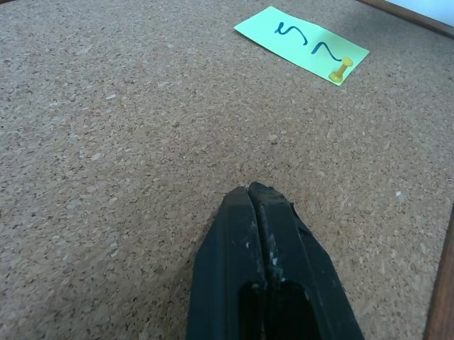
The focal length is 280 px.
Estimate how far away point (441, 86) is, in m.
0.174
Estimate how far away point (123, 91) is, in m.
0.132
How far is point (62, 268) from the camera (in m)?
0.083
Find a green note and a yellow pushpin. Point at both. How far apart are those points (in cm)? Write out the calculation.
Green note: at (303, 42), depth ≈ 18.1 cm
Yellow pushpin: at (336, 76), depth ≈ 16.2 cm
Gap across the image ≈ 3.2 cm
Depth gap = 18.1 - 16.2 = 1.9 cm
Straight-line distance = √(gap across the image² + depth gap²) = √(3.2² + 1.9²) = 3.7 cm
